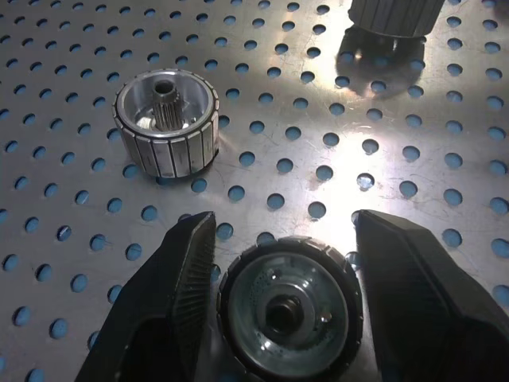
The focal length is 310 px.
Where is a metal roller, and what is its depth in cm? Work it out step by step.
Position in the image: (165, 109)
Edges: (165, 69), (165, 177)
Span in the image = 177 - 69 = 108 px
Actual span ~ 4.2 cm
Depth = focal length * actual span / span in the image = 310 * 4.2 / 108 = 12.1 cm
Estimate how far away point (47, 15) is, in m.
0.185
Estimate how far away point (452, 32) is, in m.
0.152
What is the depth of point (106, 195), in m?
0.125
